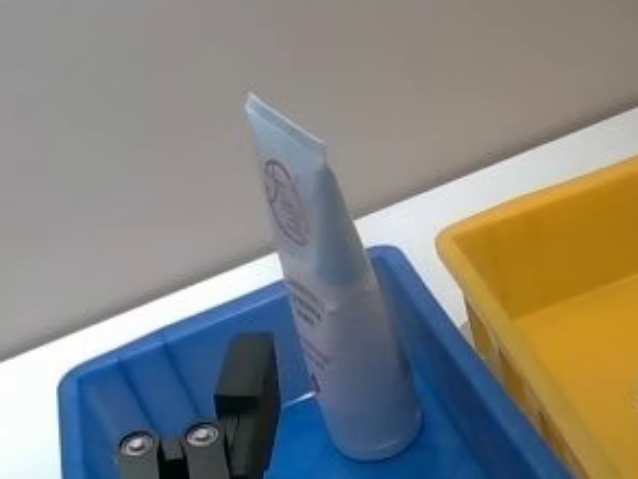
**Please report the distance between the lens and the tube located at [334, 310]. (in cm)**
The tube located at [334, 310] sits about 32.3 cm away.

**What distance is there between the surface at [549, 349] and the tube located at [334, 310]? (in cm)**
Around 14.2 cm, point to point.

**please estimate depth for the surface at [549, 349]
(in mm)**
I'd say 412 mm.

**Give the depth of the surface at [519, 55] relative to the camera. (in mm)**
Approximately 556 mm.

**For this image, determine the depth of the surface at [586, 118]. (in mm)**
608 mm from the camera.

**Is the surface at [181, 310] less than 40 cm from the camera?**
No

